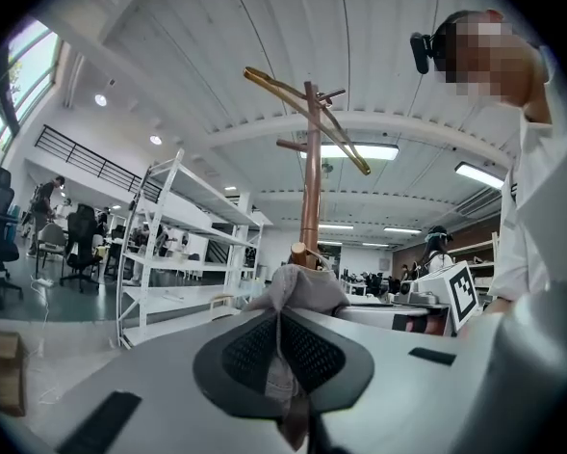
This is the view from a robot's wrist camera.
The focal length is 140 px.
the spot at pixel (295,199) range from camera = 11ft
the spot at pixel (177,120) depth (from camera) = 5ft
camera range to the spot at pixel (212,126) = 6ft
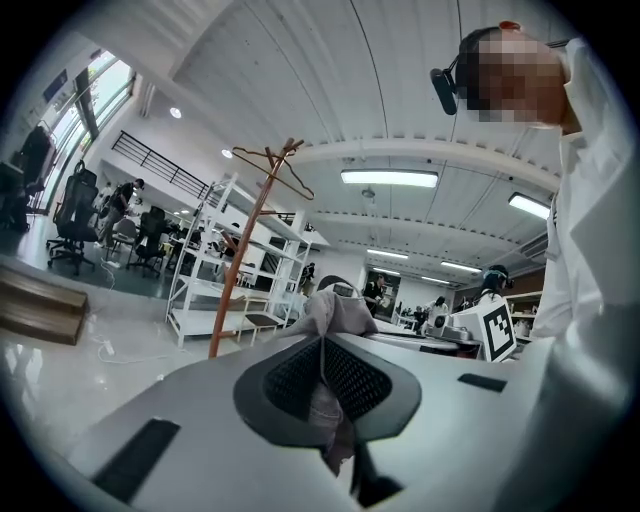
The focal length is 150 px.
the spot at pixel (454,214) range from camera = 7ft
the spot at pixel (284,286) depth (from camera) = 11ft
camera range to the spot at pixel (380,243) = 15ft
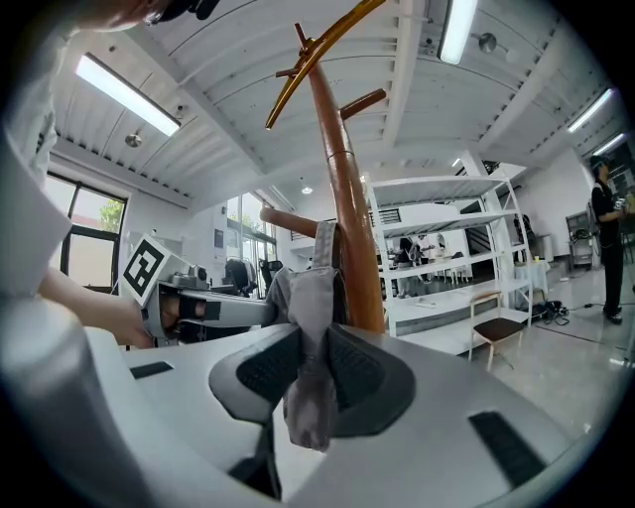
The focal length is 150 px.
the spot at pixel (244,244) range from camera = 15ft
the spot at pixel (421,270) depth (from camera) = 4ft
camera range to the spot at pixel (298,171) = 7ft
